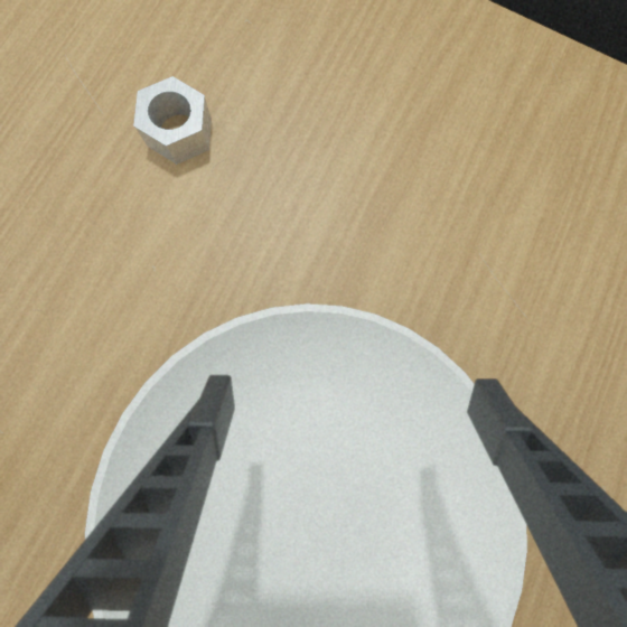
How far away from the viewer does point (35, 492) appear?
16.5cm

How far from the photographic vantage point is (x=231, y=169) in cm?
19.4

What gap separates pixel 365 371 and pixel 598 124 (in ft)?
0.649

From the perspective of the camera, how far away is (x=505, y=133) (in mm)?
206

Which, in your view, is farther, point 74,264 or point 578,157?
point 578,157

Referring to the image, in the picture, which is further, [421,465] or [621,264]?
[621,264]

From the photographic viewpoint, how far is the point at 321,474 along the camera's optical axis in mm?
169

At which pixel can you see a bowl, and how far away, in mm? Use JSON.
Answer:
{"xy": [330, 479], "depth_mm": 169}

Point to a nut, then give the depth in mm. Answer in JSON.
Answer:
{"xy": [167, 106], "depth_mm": 189}

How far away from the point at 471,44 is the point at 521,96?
0.139 ft

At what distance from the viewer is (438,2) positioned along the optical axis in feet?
0.710

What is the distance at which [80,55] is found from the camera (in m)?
0.199

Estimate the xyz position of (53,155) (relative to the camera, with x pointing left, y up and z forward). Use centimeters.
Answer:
(13.5, 8.2, 18.9)

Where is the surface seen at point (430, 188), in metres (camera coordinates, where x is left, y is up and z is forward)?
(-0.063, 0.068, 0.198)

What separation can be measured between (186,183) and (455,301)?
0.501 feet

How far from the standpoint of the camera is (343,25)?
0.691 ft

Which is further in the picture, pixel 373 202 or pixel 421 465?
pixel 373 202

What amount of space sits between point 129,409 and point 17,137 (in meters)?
0.159

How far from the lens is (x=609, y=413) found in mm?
185
